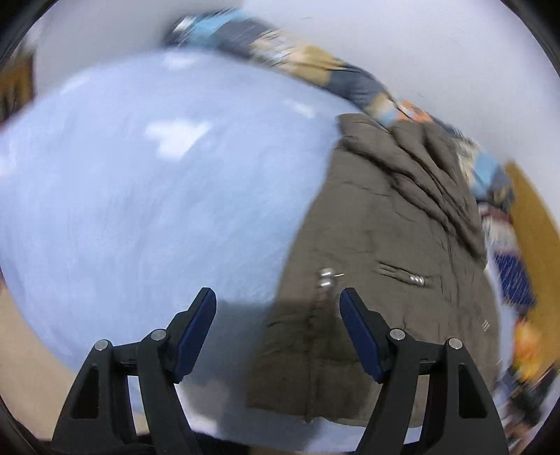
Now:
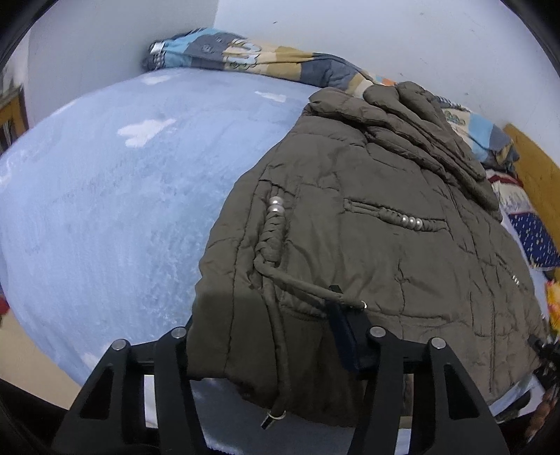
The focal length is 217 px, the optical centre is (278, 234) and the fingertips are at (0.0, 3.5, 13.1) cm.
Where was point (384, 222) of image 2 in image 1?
[398, 281]
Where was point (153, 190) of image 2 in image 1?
[204, 228]
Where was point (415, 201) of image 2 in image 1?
[421, 258]
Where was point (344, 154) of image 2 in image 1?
[375, 209]
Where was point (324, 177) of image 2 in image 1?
[359, 238]
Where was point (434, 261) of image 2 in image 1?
[426, 314]
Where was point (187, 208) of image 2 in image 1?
[245, 258]
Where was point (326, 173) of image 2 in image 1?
[361, 233]
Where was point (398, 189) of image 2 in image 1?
[411, 247]
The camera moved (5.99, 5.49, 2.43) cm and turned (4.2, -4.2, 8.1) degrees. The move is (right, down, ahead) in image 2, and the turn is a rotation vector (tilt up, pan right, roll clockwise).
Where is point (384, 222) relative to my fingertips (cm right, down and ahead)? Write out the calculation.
Same point in image 1: (398, 281)
Lens distortion: too large to triangulate
Estimated depth ≈ 15.9 cm
Right of the camera ≈ 8.6 cm
Down from the camera ≈ -1.0 cm
From the fingertips = (right, down, depth) − fingertips = (8.6, -1.0, 15.9) − (0.0, 3.5, 13.1) = (8.6, -4.5, 2.8) cm
Would the fingertips close on that exact spot? no
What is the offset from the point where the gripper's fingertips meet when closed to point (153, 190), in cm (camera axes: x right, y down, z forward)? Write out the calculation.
Same point in image 1: (204, 228)
Lens distortion: too large to triangulate
Estimated depth ≈ 17.0 cm
Right of the camera ≈ -11.3 cm
Down from the camera ≈ -4.1 cm
From the fingertips = (right, down, depth) − fingertips = (-11.3, -4.1, 17.0) − (0.0, 3.5, 13.1) = (-11.3, -7.6, 3.9) cm
Would the fingertips close on that exact spot? no
